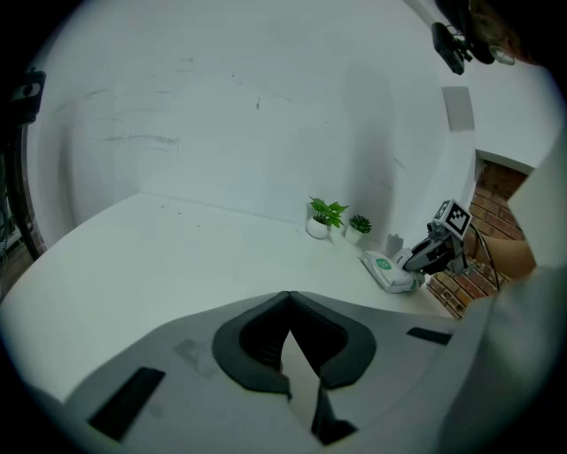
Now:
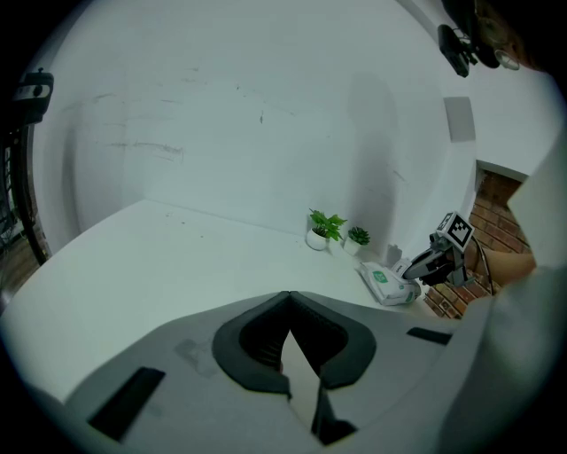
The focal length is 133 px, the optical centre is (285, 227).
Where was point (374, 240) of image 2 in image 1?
[375, 229]
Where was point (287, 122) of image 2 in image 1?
[284, 109]
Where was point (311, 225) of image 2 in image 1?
[311, 213]
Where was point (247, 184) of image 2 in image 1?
[244, 173]
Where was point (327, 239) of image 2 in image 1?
[328, 227]
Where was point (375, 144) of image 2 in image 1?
[373, 130]
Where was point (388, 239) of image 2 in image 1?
[388, 229]
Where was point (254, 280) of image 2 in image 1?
[255, 269]
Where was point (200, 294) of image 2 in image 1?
[198, 285]
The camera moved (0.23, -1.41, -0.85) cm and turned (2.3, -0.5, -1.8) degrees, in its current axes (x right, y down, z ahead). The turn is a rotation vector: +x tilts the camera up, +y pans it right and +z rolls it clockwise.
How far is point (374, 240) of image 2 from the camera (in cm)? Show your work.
In image 1: (375, 229)
Lens distortion: too large to triangulate
Depth ≈ 46.3 cm
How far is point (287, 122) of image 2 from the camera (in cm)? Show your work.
In image 1: (284, 109)
Lens distortion: too large to triangulate
Depth ≈ 26.0 cm
